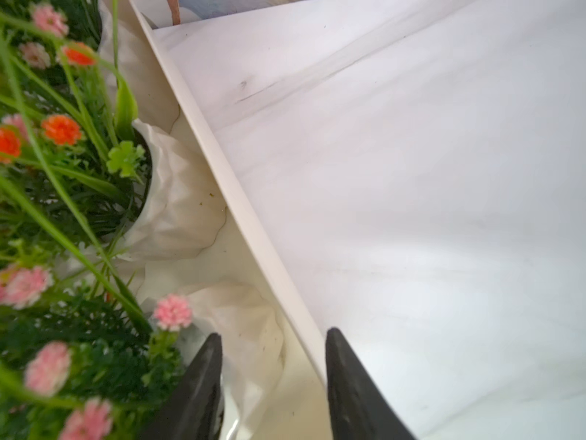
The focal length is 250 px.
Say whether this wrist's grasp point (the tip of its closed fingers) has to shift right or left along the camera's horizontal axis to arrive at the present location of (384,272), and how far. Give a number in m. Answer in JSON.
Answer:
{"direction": "right", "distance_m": 0.071}

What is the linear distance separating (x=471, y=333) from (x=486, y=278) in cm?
3.3

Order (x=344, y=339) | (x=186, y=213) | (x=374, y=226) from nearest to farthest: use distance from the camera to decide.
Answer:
1. (x=344, y=339)
2. (x=186, y=213)
3. (x=374, y=226)

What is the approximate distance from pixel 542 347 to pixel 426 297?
0.201ft

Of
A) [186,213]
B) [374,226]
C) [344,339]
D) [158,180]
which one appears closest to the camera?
[344,339]

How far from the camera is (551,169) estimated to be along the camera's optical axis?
17.1 cm

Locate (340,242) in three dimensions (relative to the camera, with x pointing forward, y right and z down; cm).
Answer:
(18.4, 3.3, 1.5)

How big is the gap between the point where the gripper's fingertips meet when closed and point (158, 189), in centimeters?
9.6

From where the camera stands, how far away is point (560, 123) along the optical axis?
0.173 meters

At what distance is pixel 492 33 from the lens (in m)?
0.188

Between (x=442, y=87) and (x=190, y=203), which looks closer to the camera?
(x=190, y=203)

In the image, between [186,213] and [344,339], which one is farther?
[186,213]

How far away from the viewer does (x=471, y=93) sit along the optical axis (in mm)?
184

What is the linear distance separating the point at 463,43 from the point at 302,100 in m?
0.122

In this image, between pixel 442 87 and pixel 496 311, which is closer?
pixel 496 311

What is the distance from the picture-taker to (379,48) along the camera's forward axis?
0.657ft

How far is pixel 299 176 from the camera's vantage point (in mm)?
196

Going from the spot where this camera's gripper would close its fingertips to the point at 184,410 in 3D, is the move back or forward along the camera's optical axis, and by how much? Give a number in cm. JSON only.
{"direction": "back", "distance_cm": 3.6}

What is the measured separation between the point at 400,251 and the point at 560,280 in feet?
0.279

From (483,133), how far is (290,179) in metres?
0.135

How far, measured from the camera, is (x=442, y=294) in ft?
0.560

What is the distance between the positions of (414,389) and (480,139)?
15.9 cm

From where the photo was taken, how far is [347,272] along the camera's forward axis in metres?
0.181

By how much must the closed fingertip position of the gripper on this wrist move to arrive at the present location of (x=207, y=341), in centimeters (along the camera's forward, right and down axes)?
(-1.2, -2.1, -0.8)

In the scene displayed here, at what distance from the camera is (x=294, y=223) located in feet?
0.629

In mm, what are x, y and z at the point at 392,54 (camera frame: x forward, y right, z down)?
(198, 77, -122)

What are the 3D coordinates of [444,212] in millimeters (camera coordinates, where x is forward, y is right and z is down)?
(177, 101, -5)
